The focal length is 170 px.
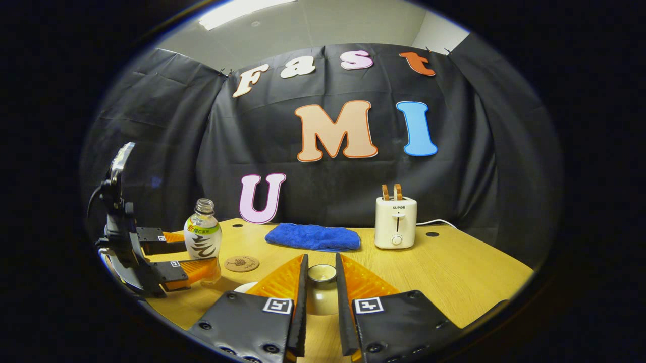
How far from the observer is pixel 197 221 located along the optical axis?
171 millimetres

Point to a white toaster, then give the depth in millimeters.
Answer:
(395, 221), 409 millimeters

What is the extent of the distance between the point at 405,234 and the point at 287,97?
37.70 inches

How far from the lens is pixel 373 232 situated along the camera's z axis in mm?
610

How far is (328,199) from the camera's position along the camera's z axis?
75.2cm

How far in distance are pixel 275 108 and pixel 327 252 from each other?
34.35 inches

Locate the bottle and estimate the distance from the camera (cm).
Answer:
[203,239], 16.8 cm

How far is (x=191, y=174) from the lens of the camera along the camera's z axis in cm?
87.7

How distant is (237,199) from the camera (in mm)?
865

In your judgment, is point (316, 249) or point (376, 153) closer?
point (316, 249)

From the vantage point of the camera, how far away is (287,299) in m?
0.064

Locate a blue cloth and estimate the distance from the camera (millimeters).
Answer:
[312,236], 522 millimeters

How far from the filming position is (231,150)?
886mm

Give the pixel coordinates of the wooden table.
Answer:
(454,272)

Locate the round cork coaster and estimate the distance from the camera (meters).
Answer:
[242, 262], 0.338 meters

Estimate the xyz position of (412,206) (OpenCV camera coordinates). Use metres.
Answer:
(0.242, 0.067, 0.393)

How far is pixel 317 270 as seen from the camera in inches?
4.84

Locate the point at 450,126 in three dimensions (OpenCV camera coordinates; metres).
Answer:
(0.594, -0.312, 0.534)

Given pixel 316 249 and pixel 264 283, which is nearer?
pixel 264 283

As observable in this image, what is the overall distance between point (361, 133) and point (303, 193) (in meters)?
0.425

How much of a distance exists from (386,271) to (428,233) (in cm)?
33.4

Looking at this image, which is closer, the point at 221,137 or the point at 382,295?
the point at 382,295
